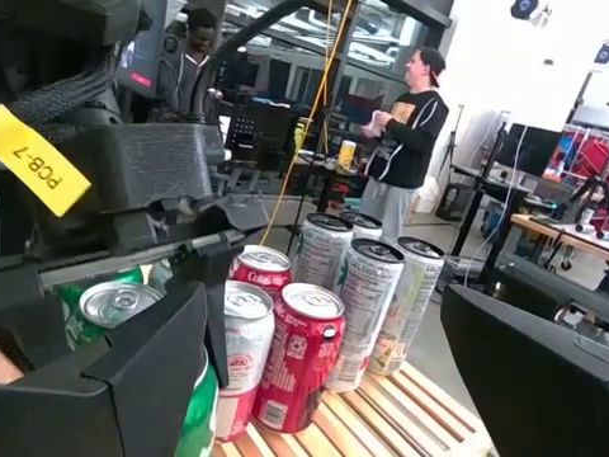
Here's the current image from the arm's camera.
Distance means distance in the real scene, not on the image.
* **the spot at pixel column 259, row 102 / the spot at pixel column 591, row 309 distance:** 2.48 meters
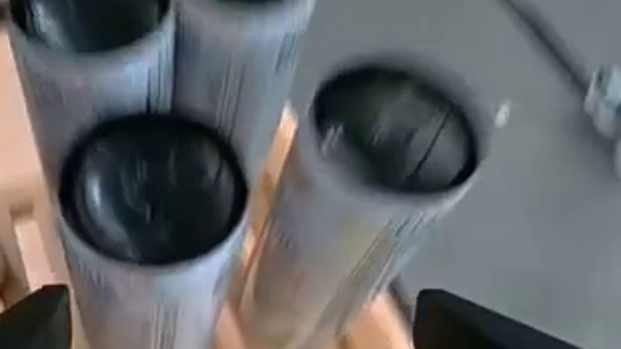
* **the spot at pixel column 377, row 305 / the spot at pixel column 45, row 59 distance:** 0.22 meters
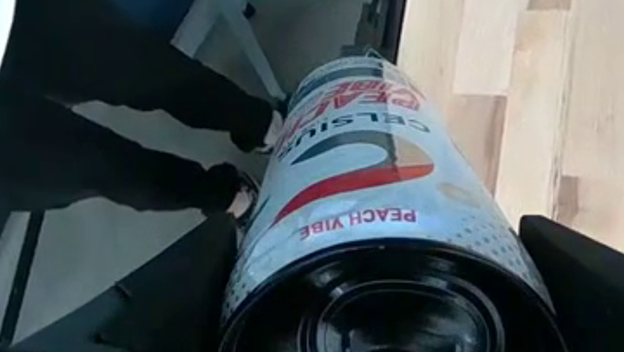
* **the spot at pixel column 527, row 191 / the spot at pixel column 221, row 45 distance:** 1.40 meters
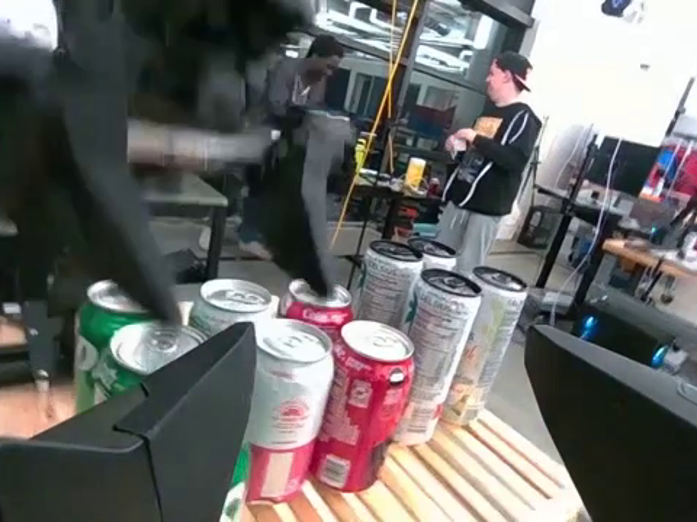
* **the spot at pixel column 376, row 184 / the spot at pixel column 31, row 293 distance:** 2.27 meters
